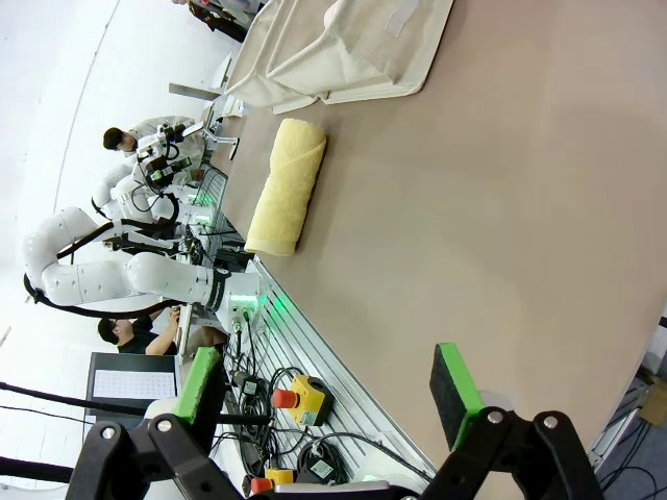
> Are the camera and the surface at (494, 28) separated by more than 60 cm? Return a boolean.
false
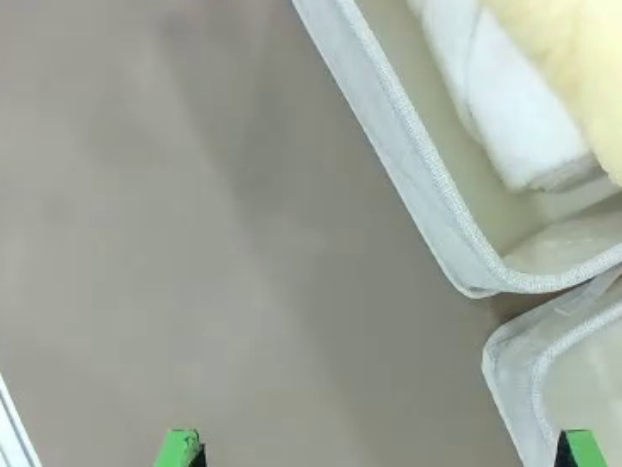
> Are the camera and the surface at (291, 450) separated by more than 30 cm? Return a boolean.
true
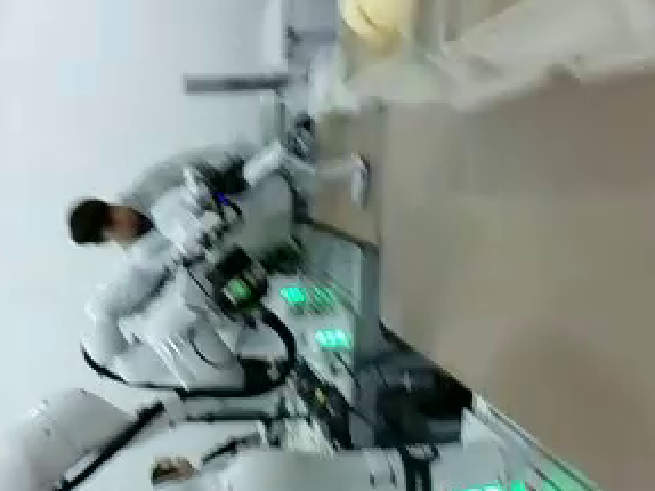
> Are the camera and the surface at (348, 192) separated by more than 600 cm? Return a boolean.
false
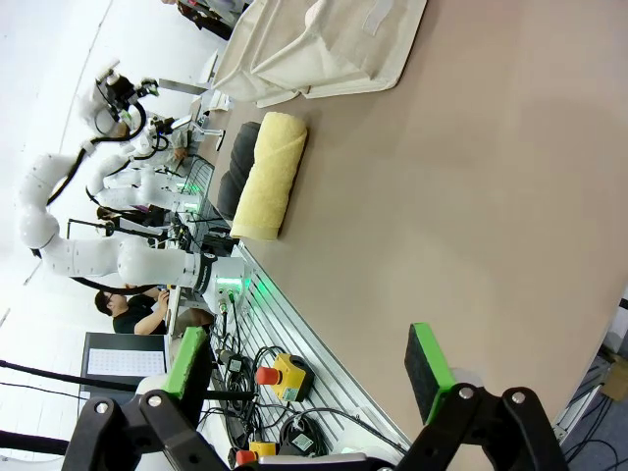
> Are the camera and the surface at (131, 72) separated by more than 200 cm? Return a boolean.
true
